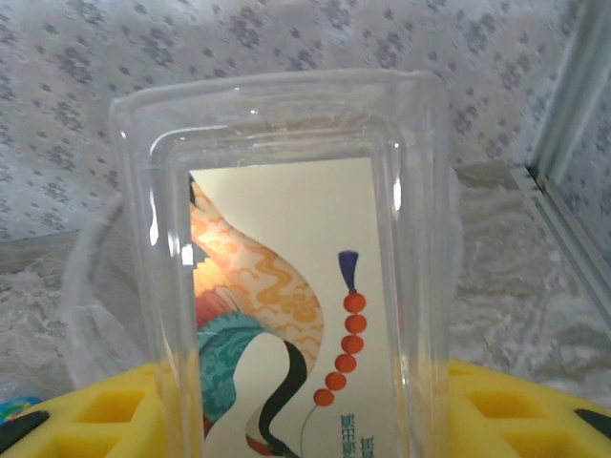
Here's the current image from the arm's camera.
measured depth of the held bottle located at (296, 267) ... 2.7 inches
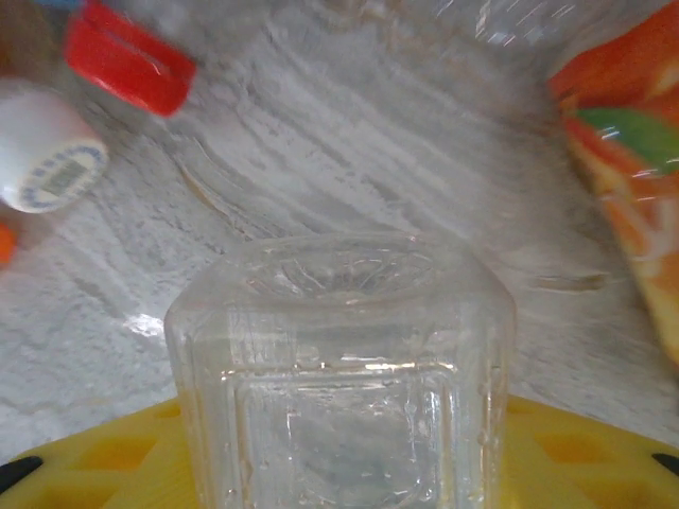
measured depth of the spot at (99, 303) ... 6.1 inches
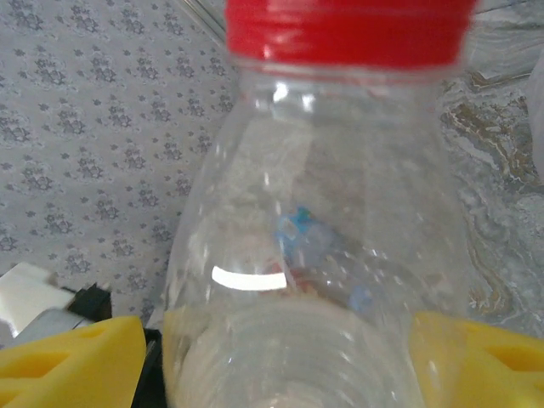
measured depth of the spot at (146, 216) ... 28.1 inches
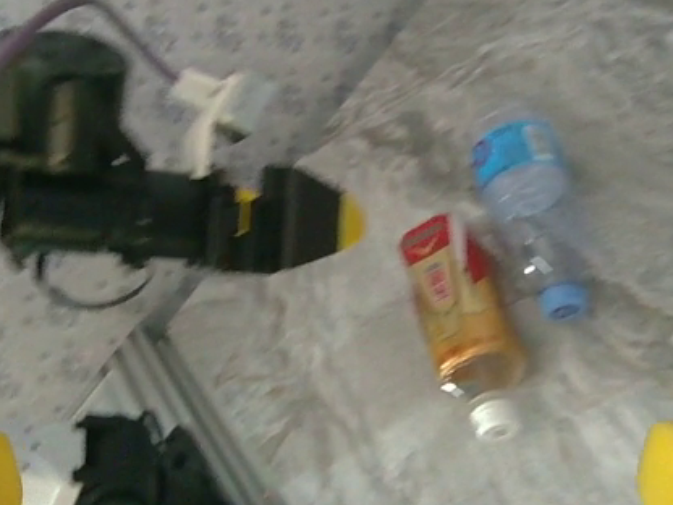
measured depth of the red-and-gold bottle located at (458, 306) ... 18.7 inches
